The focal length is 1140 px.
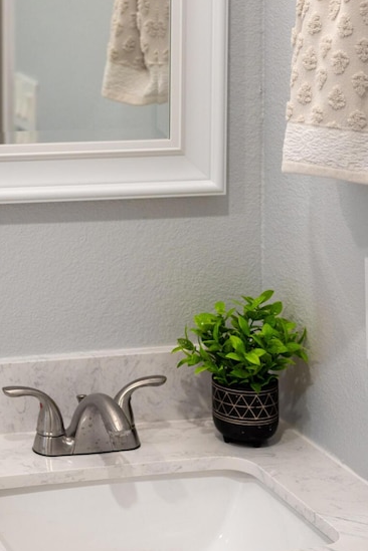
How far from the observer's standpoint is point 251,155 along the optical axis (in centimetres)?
180

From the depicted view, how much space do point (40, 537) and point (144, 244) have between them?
48 cm

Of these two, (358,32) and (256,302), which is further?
(256,302)

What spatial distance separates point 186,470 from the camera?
1600 millimetres

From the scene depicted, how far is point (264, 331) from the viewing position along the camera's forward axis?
1.61 m

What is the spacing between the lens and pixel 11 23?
5.36 feet

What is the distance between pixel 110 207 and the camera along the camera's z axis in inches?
68.5

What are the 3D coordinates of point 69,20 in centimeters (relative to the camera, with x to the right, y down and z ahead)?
(-17, -37, 167)

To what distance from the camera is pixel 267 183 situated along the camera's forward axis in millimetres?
1790

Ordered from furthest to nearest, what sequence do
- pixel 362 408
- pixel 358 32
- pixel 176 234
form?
1. pixel 176 234
2. pixel 362 408
3. pixel 358 32

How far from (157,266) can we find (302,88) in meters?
0.53

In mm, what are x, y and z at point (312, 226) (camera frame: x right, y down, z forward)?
(181, -70, 1619)

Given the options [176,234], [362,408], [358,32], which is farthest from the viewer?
[176,234]

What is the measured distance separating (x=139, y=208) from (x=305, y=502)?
1.80ft

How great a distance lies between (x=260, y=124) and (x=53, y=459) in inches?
24.0

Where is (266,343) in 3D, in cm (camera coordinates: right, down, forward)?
(12, 10, 162)

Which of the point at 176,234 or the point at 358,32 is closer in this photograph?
the point at 358,32

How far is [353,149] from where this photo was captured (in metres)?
1.27

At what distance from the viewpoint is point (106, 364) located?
1752mm

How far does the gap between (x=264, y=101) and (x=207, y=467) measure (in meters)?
0.58

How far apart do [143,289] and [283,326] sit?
251 mm

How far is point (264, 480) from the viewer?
155cm
